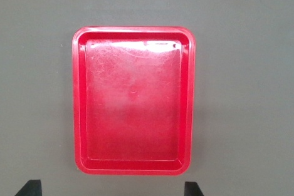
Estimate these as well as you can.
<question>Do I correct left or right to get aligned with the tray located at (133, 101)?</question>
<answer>right</answer>
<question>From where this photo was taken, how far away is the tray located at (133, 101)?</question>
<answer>approx. 0.564 m</answer>
